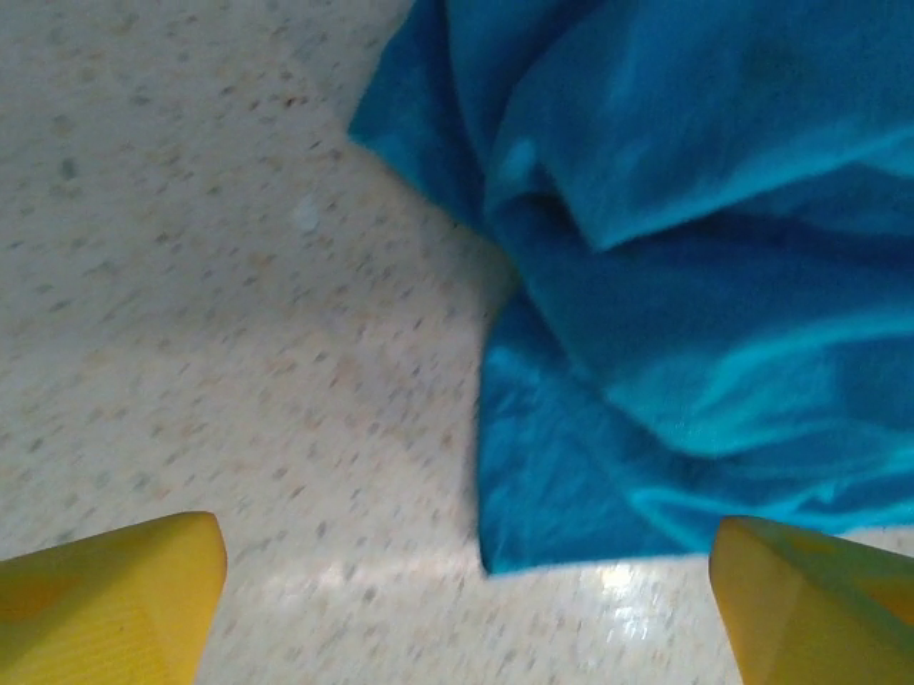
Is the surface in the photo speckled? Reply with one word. Yes
How far do the fingertips need to slide left or right to match up with the teal-blue t-shirt at (686, 286), in centimetres? Just the number. Count right as positive. 4.8
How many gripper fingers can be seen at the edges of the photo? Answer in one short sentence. Two gripper fingers can be seen.
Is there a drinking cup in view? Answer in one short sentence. No, there is no drinking cup in view.
In this camera frame, is the teal-blue t-shirt at (686, 286) above or below where the gripper is pointing, i.e. should it move up or down? up
Along the approach axis only, how far from the fingertips to the teal-blue t-shirt at (686, 286), in centimetres? Just the number. 4.8
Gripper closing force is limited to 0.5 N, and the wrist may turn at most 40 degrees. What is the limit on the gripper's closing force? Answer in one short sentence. The closing force is limited to 0.5 N.
